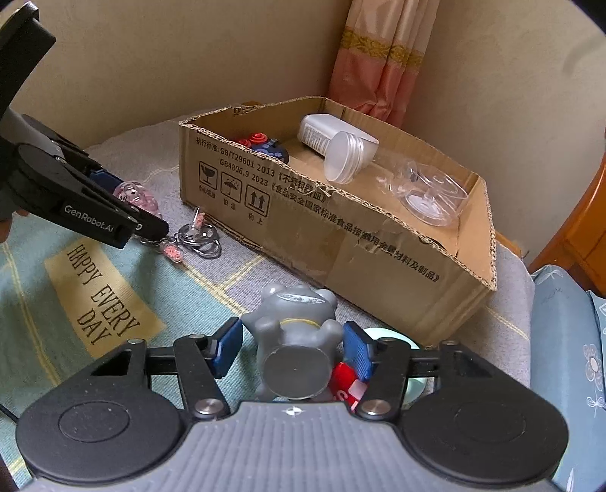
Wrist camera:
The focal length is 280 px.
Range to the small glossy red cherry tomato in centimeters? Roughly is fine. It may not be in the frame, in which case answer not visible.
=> not visible
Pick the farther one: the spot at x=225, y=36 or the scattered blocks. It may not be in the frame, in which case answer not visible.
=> not visible
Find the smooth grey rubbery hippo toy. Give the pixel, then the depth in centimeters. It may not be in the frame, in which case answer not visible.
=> x=291, y=341, 11 centimeters
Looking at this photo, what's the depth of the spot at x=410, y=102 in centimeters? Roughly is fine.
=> 85 centimeters
